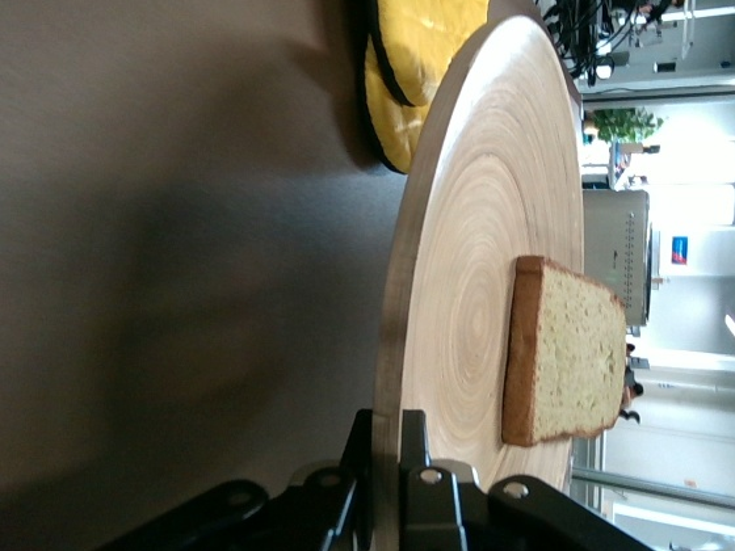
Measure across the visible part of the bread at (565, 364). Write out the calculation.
Actual span ≈ 10.1 cm
Opposite edges: (559, 435), (574, 273)
Span in pixels = sqrt((574 - 559)^2 + (435 - 273)^2) = 163 px
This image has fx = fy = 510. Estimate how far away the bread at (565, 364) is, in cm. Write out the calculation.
Depth = focal length * actual span / span in pixels = 510 * 10.1 / 163 = 31.6 cm
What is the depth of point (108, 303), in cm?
14.5
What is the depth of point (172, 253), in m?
0.165
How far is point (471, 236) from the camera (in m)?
0.243
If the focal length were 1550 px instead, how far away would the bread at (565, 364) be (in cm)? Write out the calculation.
Depth = focal length * actual span / span in pixels = 1550 * 10.1 / 163 = 96.0 cm
